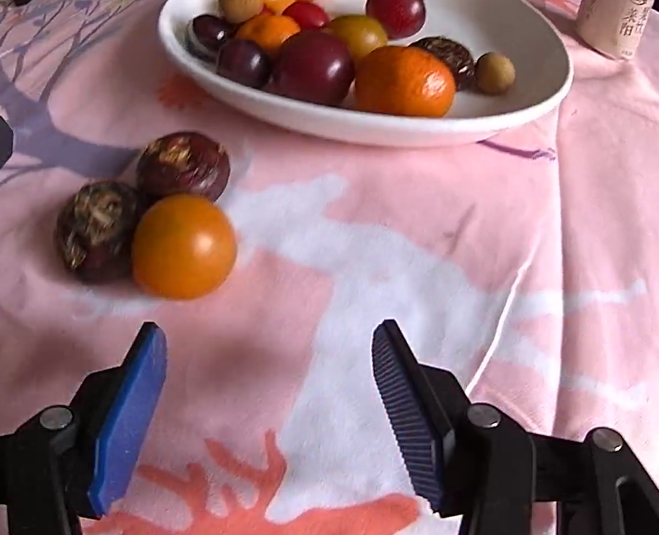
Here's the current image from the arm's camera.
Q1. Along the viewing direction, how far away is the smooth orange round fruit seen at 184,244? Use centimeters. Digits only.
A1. 13.7

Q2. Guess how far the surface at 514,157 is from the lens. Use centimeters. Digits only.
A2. 20.7

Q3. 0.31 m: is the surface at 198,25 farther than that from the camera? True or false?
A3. False.

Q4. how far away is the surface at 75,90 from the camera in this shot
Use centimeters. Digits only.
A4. 22.1

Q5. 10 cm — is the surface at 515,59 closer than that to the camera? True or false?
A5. False.

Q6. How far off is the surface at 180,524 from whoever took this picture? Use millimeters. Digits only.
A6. 111

